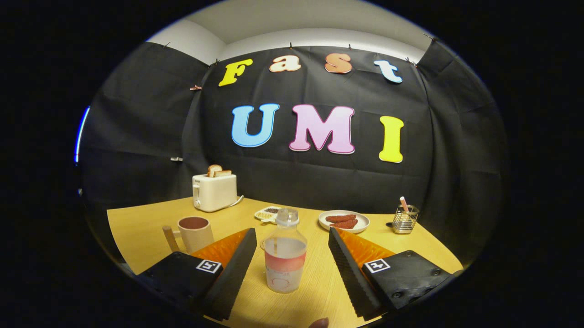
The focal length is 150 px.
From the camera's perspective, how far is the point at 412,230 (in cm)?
38.8

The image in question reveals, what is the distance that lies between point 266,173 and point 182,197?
78.7 cm

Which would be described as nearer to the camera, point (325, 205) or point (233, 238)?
point (233, 238)

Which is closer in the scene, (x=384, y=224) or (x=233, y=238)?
(x=233, y=238)

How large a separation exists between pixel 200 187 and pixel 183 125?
845 mm

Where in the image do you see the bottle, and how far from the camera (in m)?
(285, 255), 0.155 m

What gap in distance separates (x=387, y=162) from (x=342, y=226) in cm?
47.2

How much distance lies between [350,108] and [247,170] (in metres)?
0.710

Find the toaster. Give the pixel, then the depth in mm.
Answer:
(214, 191), 540 mm

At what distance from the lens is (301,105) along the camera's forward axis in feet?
2.521

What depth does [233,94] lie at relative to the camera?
874 mm

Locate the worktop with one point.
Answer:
(315,291)

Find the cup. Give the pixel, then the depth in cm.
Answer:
[195,233], 20.3 cm

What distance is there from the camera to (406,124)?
657 mm

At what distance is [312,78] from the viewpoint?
2.491 feet

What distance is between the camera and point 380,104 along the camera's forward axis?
68.7 cm

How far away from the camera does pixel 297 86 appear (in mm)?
779

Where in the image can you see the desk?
[137,223]

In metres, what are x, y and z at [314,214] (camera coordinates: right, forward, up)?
(0.078, 0.638, -0.228)

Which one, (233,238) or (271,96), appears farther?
(271,96)

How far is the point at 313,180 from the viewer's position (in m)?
0.762

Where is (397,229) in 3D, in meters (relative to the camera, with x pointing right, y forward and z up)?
(0.349, 0.391, -0.236)

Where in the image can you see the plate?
(361, 224)
